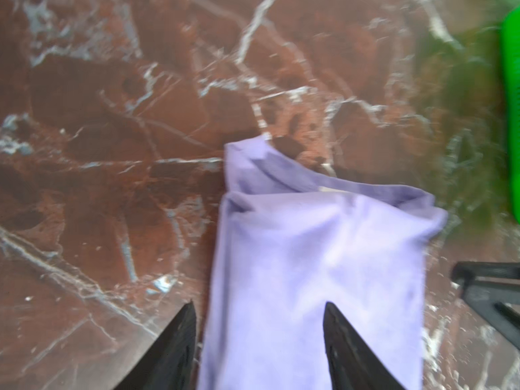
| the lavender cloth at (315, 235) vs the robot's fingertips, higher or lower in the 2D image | higher |
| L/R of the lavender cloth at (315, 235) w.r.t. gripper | right |
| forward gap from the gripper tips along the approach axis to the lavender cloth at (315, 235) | 7 centimetres |
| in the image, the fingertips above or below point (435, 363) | above |
